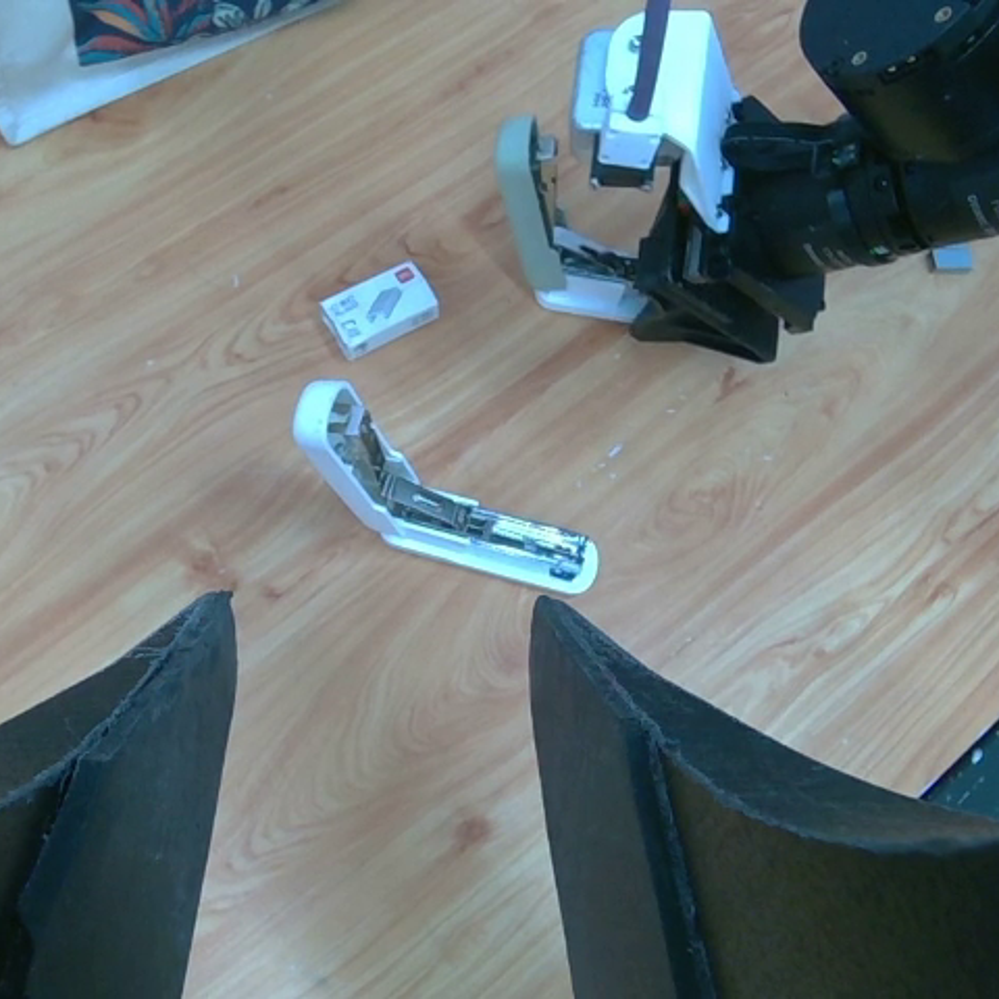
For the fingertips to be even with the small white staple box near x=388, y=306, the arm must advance 0.29 metres.
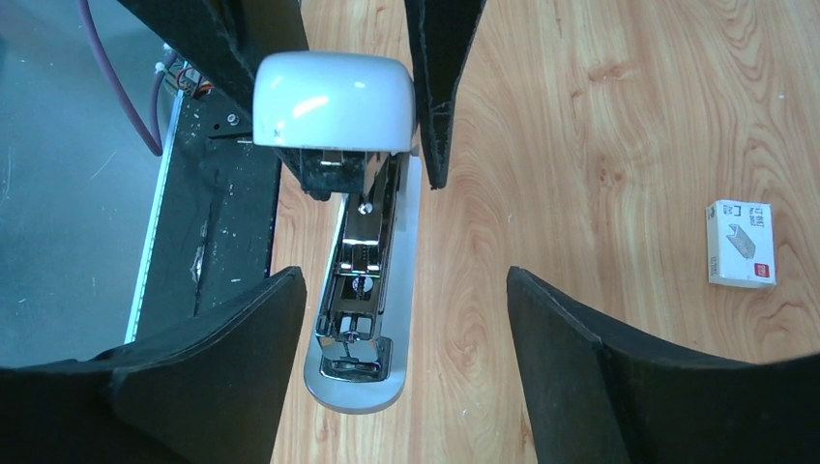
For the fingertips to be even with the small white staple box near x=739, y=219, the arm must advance 0.09 metres.
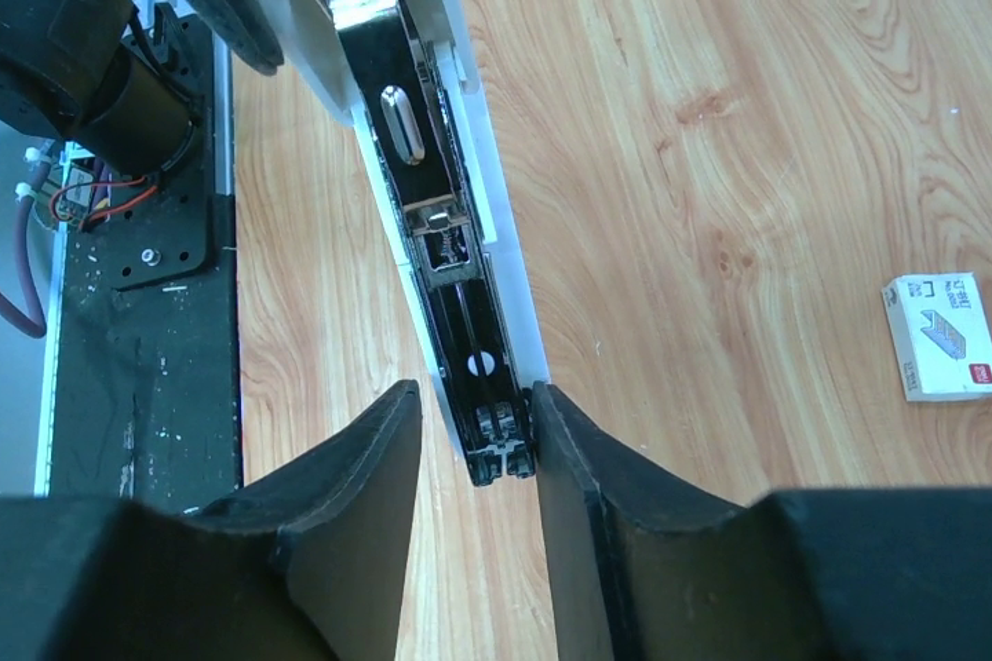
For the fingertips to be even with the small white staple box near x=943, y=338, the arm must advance 0.07 metres.
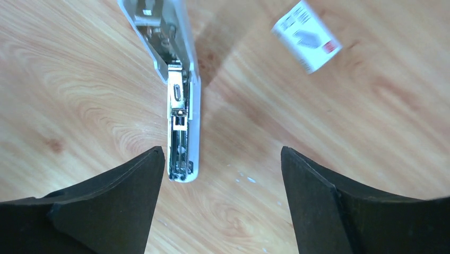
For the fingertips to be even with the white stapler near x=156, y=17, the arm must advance 0.03 metres.
